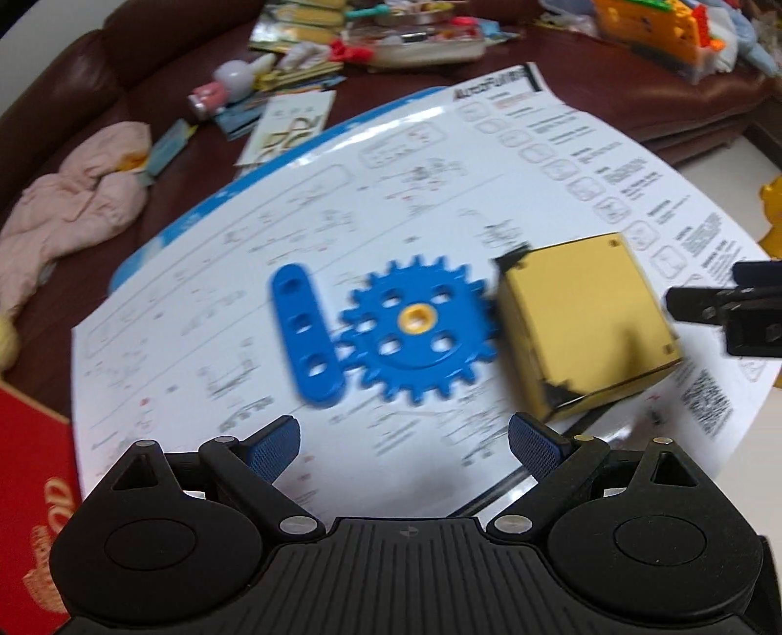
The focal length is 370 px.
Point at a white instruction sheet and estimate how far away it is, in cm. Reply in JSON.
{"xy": [484, 166], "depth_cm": 36.8}
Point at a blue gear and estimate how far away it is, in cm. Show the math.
Location: (397, 358)
Opposite edges: (347, 344), (487, 314)
Size in pixels = sqrt((487 - 347)**2 + (344 - 314)**2) = 143 px
Physical size ~ 10.7 cm
Depth = focal length * physical size / size in pixels = 370 * 10.7 / 143 = 27.7 cm
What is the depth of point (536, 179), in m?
0.347
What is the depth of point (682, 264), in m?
0.274
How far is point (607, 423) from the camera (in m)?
0.225
